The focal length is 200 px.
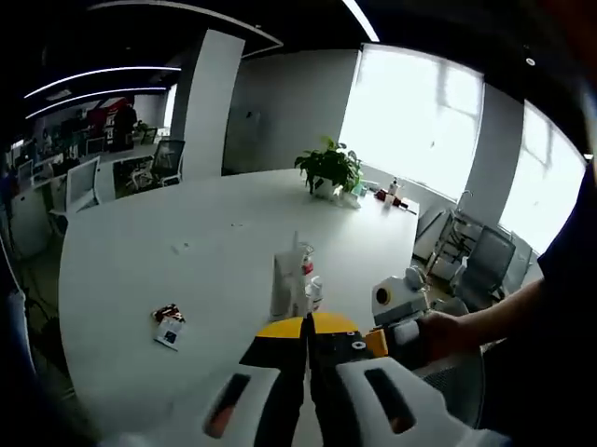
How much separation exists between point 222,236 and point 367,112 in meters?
2.445

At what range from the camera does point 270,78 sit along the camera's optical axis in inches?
107.00

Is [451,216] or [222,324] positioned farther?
[451,216]

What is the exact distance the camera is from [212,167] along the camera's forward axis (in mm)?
2821

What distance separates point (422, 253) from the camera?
212.3cm

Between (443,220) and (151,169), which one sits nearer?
(151,169)

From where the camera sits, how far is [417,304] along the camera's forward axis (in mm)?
211

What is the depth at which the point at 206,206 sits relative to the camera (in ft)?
2.565

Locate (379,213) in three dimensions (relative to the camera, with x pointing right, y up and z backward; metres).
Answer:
(0.474, 0.060, -1.144)

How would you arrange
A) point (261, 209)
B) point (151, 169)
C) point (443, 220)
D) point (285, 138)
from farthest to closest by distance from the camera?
point (285, 138)
point (443, 220)
point (151, 169)
point (261, 209)

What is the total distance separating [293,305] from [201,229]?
1.494ft

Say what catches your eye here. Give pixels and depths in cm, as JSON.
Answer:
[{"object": "potted plant", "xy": [328, 168], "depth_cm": 105.1}, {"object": "small dark-and-white sachet", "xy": [169, 326], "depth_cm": 28.7}, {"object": "white counter", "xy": [187, 251], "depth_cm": 50.3}]

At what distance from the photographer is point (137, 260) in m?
0.408

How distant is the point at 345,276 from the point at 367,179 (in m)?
2.098

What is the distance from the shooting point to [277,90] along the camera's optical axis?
2732 millimetres

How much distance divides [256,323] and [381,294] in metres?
0.259

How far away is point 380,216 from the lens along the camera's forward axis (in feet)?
3.591

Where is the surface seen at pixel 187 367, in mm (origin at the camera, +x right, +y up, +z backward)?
(-201, -254, -232)
